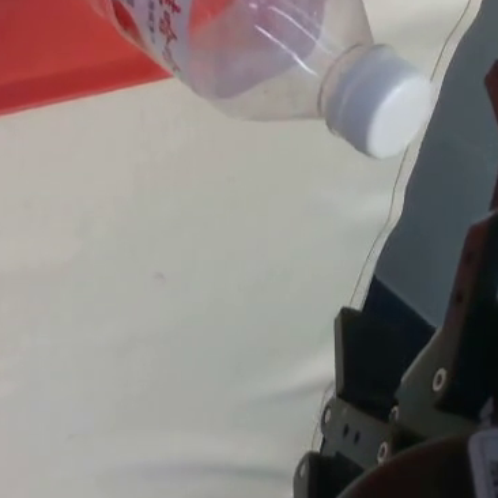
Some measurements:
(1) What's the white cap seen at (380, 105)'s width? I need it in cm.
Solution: The real width of the white cap seen at (380, 105) is roughly 3.2 centimetres.
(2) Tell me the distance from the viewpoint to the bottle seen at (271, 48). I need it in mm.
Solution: The estimated depth of the bottle seen at (271, 48) from the camera is 271 millimetres.
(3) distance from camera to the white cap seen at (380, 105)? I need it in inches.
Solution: Seen from the camera, the white cap seen at (380, 105) lies at a depth of 10.2 inches.
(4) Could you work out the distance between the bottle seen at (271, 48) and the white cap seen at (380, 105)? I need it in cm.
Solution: The vector from the bottle seen at (271, 48) to the white cap seen at (380, 105) has a length of 4.3 centimetres.
